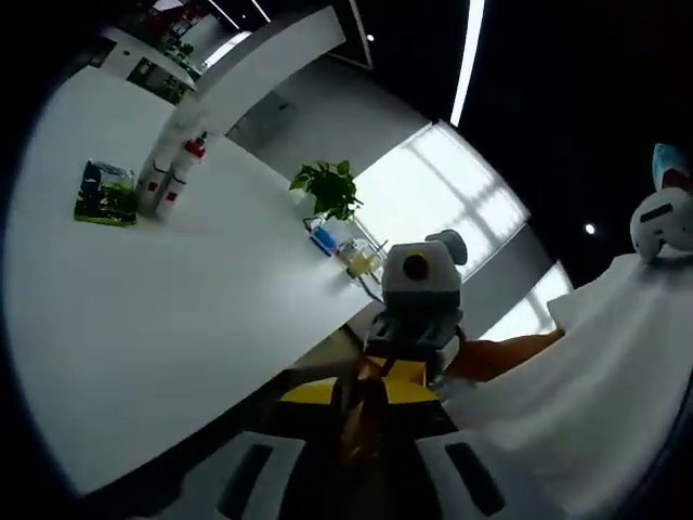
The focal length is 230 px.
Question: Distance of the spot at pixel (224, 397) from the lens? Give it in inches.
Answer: Depth: 7.6 in.

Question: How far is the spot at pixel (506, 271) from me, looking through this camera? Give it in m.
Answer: About 2.216 m from the camera.

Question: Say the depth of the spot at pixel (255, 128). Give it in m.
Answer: 2.575 m, roughly.

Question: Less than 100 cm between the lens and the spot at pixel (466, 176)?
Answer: No

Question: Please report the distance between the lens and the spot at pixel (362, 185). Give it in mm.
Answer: Its depth is about 2516 mm.

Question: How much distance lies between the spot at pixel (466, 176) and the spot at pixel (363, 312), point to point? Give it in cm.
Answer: Estimated: 198.1 cm.

